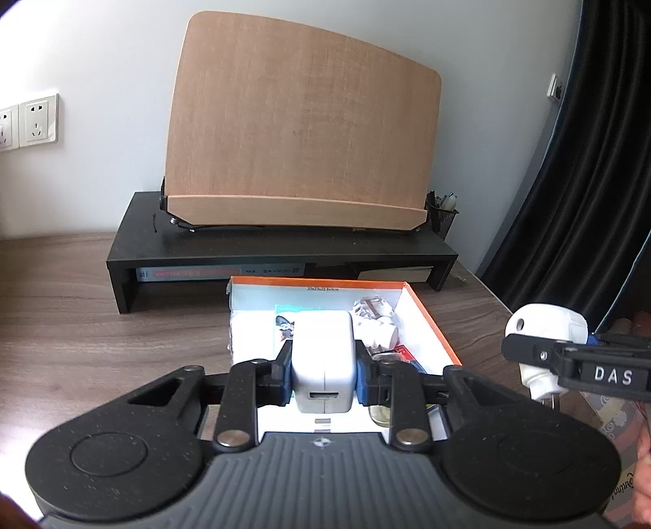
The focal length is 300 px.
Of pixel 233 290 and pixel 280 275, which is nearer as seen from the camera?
pixel 233 290

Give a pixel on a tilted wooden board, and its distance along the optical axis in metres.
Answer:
(301, 122), 0.352 metres

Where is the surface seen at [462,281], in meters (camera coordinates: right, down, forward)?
(0.275, 0.007, 0.555)

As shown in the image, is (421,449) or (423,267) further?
(423,267)

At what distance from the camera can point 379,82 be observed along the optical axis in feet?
1.200

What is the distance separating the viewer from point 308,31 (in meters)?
0.300

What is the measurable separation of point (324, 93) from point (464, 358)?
405mm

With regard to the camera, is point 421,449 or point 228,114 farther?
point 228,114

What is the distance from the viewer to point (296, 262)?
1.173 ft

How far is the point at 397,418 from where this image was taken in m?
0.068

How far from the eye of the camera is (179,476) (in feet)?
0.145

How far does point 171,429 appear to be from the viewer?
2.28 inches

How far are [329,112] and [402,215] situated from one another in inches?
7.47

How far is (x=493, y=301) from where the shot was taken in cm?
52.3

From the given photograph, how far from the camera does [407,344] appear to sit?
377 mm

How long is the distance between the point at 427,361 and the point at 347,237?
0.647ft

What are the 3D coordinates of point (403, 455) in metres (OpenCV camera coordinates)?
(0.017, 0.037, 0.054)

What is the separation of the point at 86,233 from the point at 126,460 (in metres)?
0.539

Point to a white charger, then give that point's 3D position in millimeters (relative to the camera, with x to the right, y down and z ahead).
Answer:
[324,358], at (0, 34, 125)
